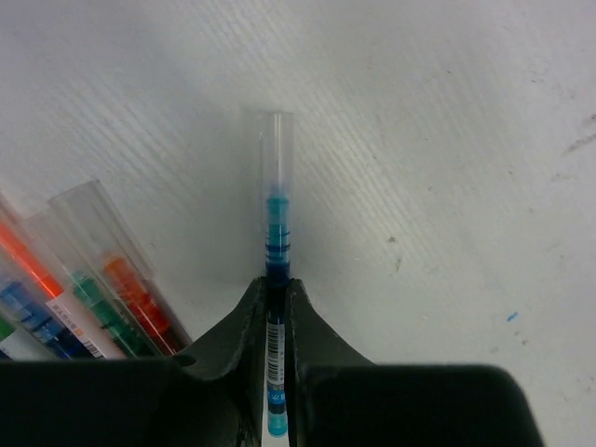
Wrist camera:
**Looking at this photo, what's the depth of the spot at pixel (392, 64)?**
It's about 134 millimetres away.

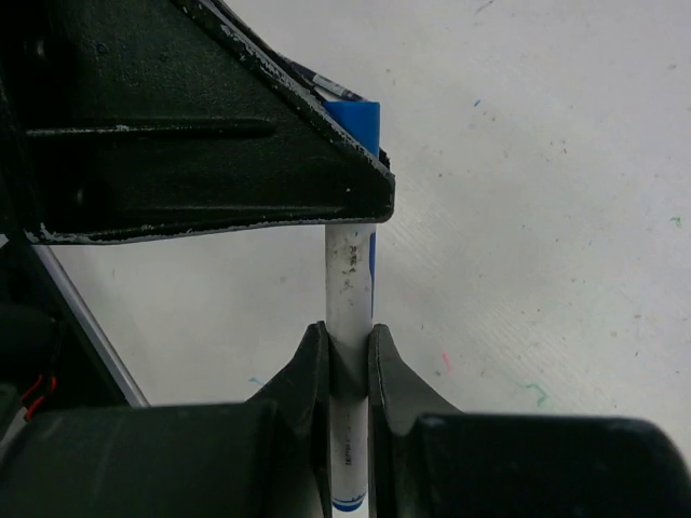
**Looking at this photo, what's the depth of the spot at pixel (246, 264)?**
It's about 340 millimetres away.

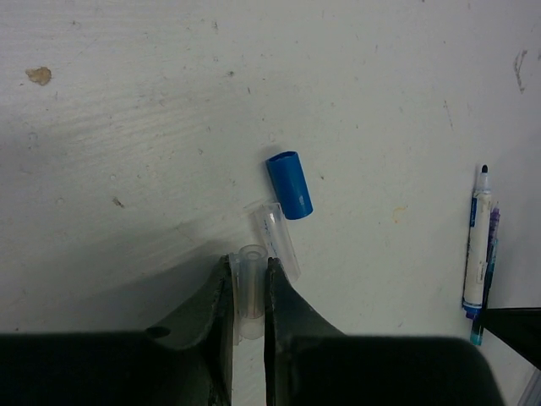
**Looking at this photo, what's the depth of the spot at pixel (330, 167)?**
It's about 190 millimetres away.

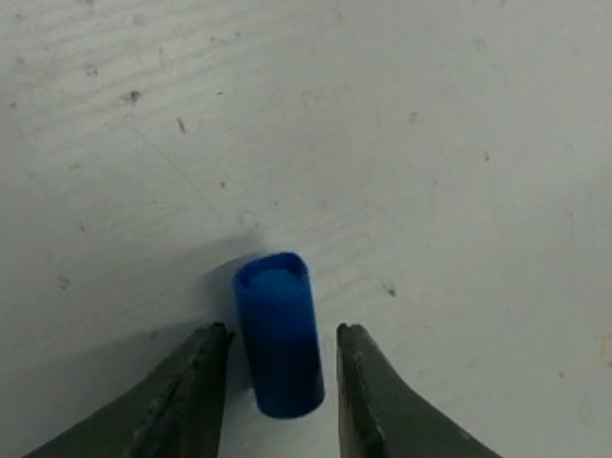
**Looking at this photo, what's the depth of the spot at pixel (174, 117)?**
It's about 144 millimetres away.

